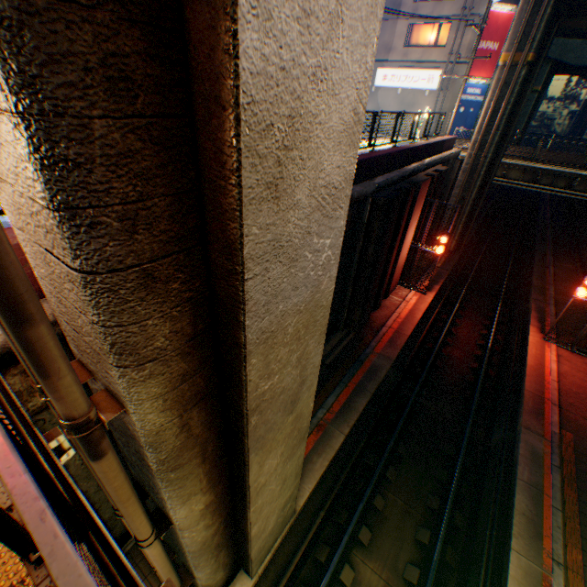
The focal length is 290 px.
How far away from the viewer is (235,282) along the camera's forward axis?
216 centimetres

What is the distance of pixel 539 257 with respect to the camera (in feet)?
71.1

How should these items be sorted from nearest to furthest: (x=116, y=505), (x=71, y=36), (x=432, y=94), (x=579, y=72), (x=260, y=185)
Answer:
(x=71, y=36)
(x=260, y=185)
(x=116, y=505)
(x=432, y=94)
(x=579, y=72)

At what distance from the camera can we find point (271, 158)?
182 centimetres

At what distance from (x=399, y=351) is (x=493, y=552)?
6729mm

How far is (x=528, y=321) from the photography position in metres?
14.9

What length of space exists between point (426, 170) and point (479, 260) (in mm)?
12168

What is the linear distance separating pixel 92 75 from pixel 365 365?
456 inches

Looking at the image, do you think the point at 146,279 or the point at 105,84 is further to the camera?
the point at 146,279

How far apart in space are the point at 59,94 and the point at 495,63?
35.9m

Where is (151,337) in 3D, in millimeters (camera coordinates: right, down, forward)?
(-1026, 315, 2125)

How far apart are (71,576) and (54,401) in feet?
5.29

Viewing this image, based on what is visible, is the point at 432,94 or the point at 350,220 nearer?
the point at 350,220

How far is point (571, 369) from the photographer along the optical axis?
12273 millimetres

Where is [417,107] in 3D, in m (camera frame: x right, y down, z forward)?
(11.95, -17.86, 28.22)

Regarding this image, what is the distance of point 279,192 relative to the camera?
2.01 meters

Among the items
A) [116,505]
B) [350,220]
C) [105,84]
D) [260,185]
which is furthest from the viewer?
[350,220]

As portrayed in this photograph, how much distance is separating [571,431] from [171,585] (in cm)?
1306

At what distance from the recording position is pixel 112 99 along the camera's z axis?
138 cm

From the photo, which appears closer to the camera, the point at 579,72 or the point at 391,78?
the point at 391,78

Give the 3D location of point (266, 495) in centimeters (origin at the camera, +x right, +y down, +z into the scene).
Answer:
(-43, 323, 468)

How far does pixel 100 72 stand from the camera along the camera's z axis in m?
1.31

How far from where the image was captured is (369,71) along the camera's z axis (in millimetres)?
2340
